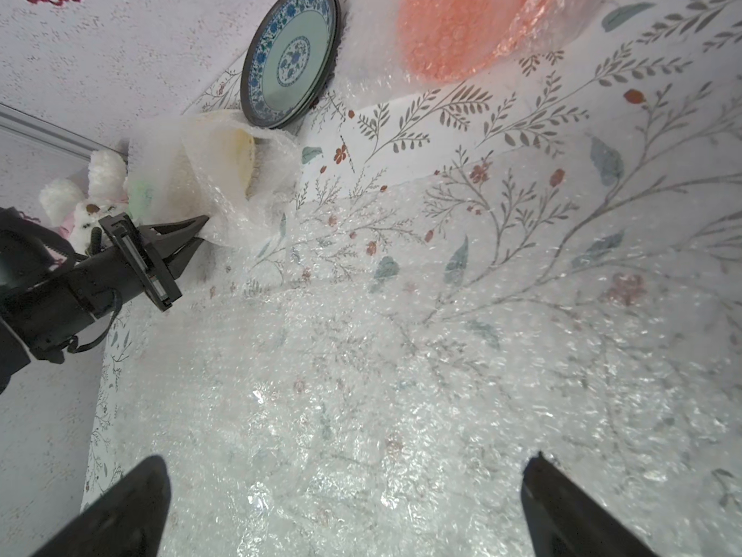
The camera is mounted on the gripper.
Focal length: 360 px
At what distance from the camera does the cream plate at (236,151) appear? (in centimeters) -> 38.2 cm
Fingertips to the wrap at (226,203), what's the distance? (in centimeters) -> 33.2 cm
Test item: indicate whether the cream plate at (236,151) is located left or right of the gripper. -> left
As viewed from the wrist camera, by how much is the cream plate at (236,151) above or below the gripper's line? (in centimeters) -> up 2.8 cm
